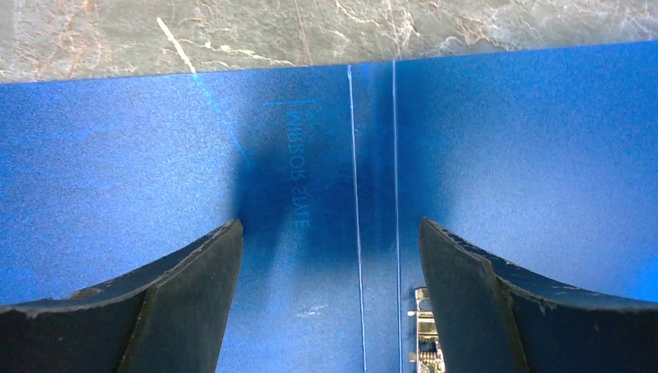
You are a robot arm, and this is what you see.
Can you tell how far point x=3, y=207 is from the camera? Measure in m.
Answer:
Looks like 0.140 m.
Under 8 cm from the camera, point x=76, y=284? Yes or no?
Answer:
no
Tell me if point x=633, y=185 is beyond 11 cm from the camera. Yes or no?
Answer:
yes
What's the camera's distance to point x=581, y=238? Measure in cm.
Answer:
Roughly 16.2 cm from the viewpoint.
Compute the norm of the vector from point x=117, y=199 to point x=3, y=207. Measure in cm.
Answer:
4.6 cm
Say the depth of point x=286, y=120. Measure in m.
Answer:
Point x=286, y=120 sits about 0.141 m away.
